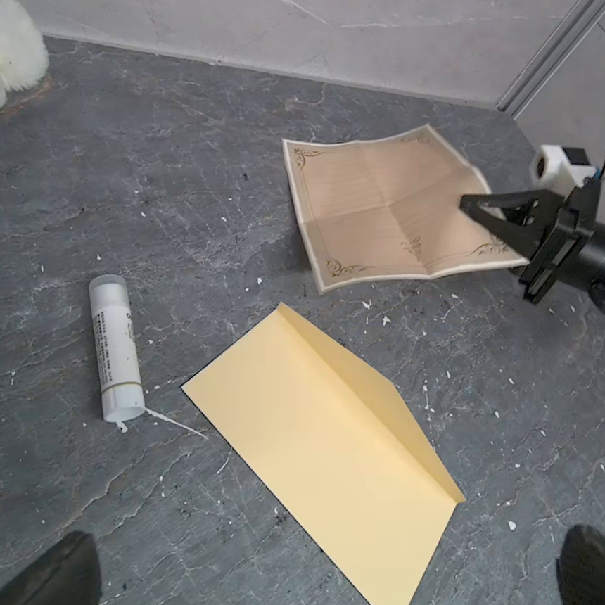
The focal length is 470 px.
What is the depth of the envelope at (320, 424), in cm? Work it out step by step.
Actual size ≈ 21.9 cm
Opposite edges: (243, 336), (432, 553)
Size in the image = √((432 - 243)² + (553 - 336)²) = 288 px
Depth = focal length × actual size / size in the image = 470 × 21.9 / 288 = 35.7 cm
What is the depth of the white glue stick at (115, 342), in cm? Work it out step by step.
Actual size ≈ 9.9 cm
Opposite edges: (108, 275), (125, 420)
Size in the image = √((125 - 108)² + (420 - 275)²) = 146 px
Depth = focal length × actual size / size in the image = 470 × 9.9 / 146 = 31.9 cm
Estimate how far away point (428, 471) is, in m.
0.40
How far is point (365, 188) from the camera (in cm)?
53.9
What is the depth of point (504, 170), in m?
0.76
